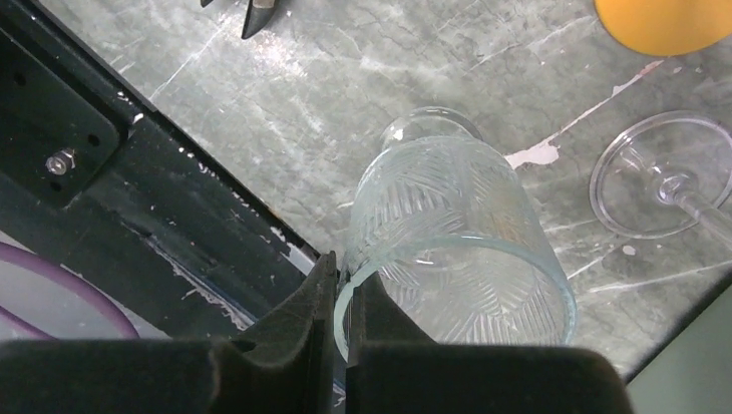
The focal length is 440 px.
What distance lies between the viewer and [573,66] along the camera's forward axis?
0.194 m

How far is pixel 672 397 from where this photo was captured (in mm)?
244

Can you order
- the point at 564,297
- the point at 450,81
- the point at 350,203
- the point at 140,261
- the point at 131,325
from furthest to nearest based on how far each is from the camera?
the point at 131,325
the point at 140,261
the point at 350,203
the point at 450,81
the point at 564,297

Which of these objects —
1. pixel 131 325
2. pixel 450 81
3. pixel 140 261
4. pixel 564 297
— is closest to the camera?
pixel 564 297

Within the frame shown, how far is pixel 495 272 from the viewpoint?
0.493 ft

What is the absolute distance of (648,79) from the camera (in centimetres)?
19.5

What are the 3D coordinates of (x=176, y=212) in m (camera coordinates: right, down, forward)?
(-0.106, 0.003, 0.243)

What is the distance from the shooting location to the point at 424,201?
0.412 feet

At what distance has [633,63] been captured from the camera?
19.2 centimetres

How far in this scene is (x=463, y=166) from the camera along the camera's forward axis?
0.141 meters

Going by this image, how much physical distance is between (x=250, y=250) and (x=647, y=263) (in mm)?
226

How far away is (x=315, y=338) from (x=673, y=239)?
0.767ft

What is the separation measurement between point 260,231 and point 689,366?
0.253m

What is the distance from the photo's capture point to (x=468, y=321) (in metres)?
0.150

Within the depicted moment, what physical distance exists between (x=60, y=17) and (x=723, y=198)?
1.092 feet

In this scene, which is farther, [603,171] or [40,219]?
[40,219]

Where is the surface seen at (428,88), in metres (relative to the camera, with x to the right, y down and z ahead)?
(0.029, -0.055, 0.203)

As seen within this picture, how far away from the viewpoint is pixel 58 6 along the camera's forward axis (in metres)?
0.196

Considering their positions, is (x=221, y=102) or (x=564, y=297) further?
(x=221, y=102)

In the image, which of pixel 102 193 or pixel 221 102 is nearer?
pixel 221 102

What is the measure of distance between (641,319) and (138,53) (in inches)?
12.35

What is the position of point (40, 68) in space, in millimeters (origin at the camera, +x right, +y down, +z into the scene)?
(-153, -65, 202)

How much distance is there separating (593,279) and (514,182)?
139mm
